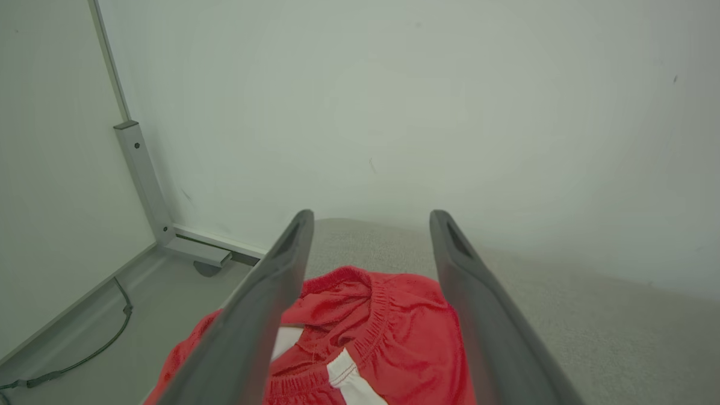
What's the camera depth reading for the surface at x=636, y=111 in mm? In this image, the depth of the surface at x=636, y=111 is roughly 355 mm.
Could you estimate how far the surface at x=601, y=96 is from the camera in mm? The scene depth at the surface at x=601, y=96 is 358 mm.
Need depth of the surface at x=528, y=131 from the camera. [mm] Relative to the camera, the surface at x=528, y=131 sits at a depth of 404 mm.
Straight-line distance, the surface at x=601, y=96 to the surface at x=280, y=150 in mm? A string stretched from the surface at x=601, y=96 to the surface at x=280, y=150 would measure 493 mm.
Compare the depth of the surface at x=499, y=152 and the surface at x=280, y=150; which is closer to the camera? The nearer to the camera, of the surface at x=499, y=152 and the surface at x=280, y=150, is the surface at x=499, y=152.
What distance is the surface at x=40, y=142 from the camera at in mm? The estimated depth of the surface at x=40, y=142 from the camera is 426 mm.
